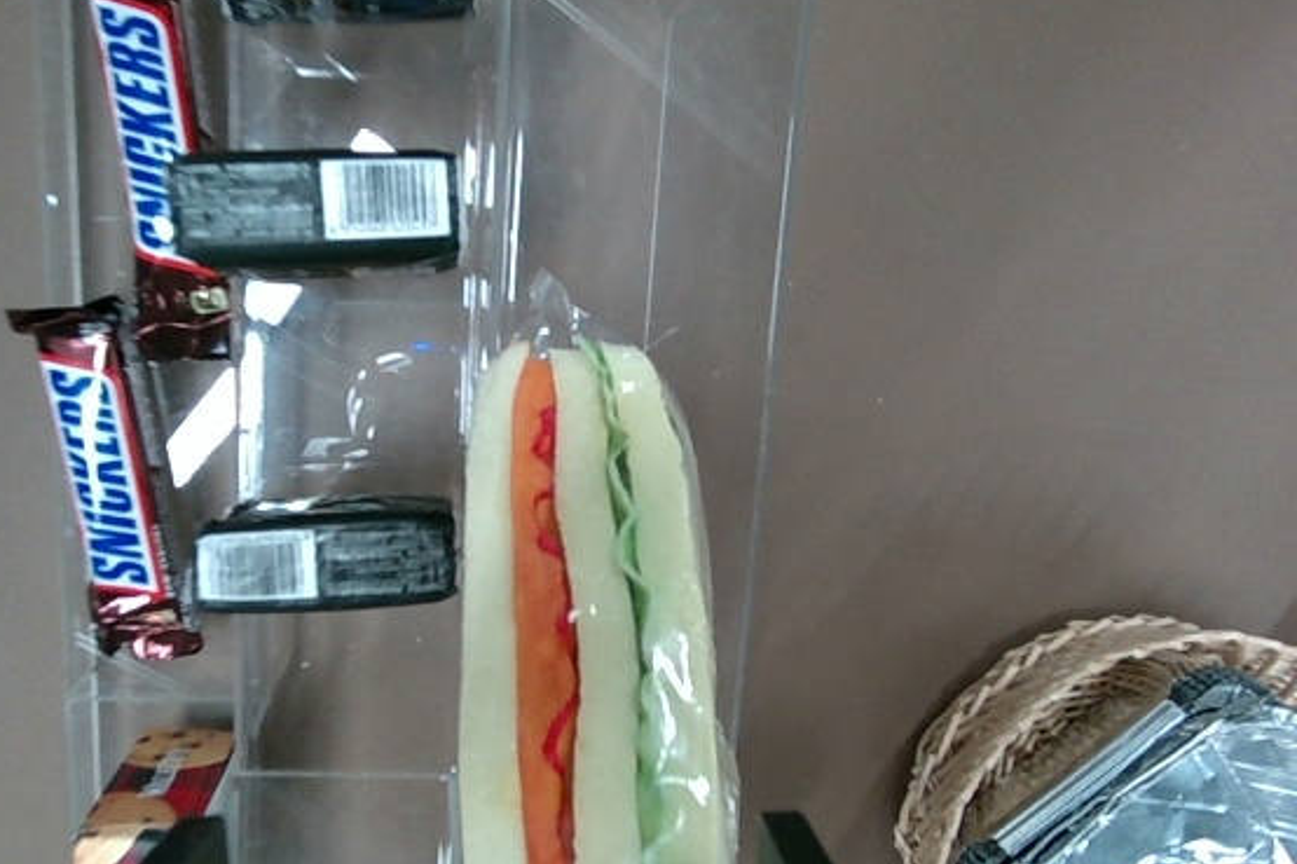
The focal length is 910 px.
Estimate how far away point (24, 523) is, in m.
0.379
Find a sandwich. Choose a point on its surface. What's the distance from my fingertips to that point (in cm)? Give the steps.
Where the fingertips would meet: pixel (501, 821), depth ≈ 15.5 cm
Sandwich: pixel (598, 801), depth ≈ 17.2 cm
Ahead = object depth - fingertip depth = 17.2 - 15.5 = 1.7 cm
Right of the fingertips ≈ 1.7 cm
Down from the fingertips ≈ 0.2 cm
Straight-line distance = √(ahead² + right² + down²) = √(1.7² + 1.7² + 0.2²) = 2.4 cm
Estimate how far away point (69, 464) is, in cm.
33.0
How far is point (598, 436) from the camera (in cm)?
21.1
